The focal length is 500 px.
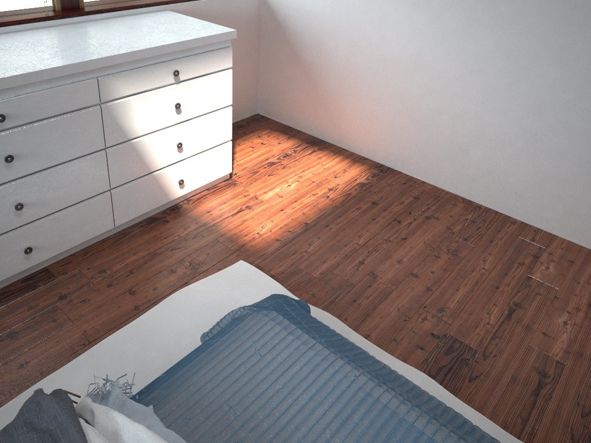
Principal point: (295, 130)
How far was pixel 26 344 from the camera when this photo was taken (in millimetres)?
1815

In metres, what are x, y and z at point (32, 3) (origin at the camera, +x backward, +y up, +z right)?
(-2.46, 0.62, -1.28)

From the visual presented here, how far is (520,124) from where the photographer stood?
2.57 m

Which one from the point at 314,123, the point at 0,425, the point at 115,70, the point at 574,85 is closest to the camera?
the point at 0,425

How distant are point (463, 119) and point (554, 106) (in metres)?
0.46

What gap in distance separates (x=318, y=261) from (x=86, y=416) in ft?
4.19

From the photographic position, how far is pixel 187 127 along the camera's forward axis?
8.28 ft

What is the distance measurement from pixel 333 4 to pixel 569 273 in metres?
1.93

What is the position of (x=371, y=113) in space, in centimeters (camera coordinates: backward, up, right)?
(-315, 10, 48)

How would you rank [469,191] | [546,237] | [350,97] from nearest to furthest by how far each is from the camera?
[546,237]
[469,191]
[350,97]

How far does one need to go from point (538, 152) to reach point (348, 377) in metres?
1.67

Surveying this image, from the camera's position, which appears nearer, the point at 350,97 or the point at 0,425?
the point at 0,425

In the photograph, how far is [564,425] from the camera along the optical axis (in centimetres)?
164

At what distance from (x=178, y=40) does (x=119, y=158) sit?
1.97ft

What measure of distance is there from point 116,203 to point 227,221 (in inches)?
21.6

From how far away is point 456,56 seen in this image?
2681mm

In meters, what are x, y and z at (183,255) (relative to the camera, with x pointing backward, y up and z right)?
(-2.30, -0.57, -0.51)

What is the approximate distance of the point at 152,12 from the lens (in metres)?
2.81

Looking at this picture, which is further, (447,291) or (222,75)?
(222,75)

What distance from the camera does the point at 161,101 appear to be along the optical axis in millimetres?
2343

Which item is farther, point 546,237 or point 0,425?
point 546,237

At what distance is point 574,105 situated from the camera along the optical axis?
7.79 feet

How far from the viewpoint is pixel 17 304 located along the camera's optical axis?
198cm
